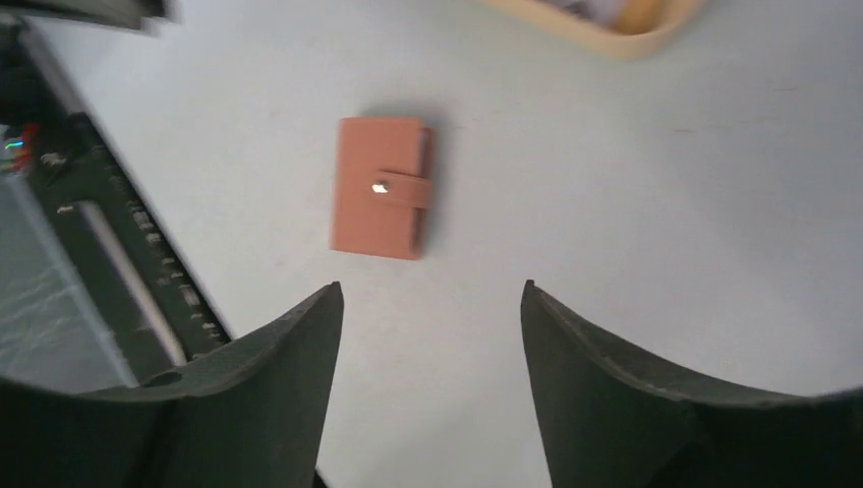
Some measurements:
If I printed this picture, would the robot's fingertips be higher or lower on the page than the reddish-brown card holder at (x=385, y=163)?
Lower.

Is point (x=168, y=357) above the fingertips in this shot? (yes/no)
No.

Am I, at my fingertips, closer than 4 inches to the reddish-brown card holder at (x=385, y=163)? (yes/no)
No.

